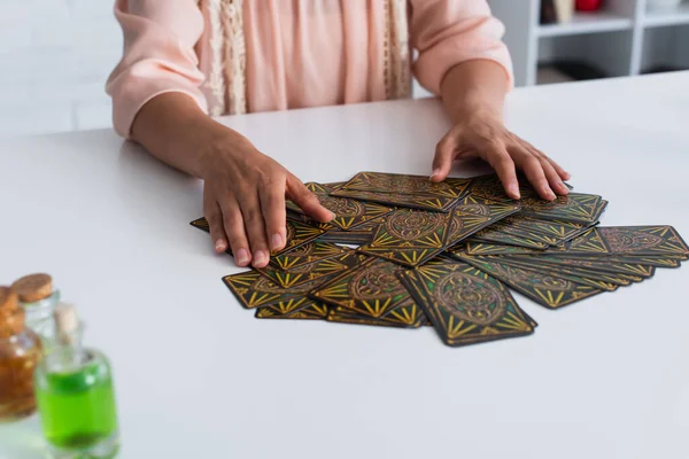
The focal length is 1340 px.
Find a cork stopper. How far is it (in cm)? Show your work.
Location: (67, 324)
Edge pixels: (66, 304), (68, 344)
Apparent size = sqrt((68 - 66)^2 + (344 - 304)^2) = 40 px
Real size: about 2.6 cm
Depth = focal length * real size / apparent size = 1340 * 2.6 / 40 = 87.1 cm
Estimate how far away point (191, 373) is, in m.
0.995
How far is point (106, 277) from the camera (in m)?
1.137
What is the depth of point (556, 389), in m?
0.970
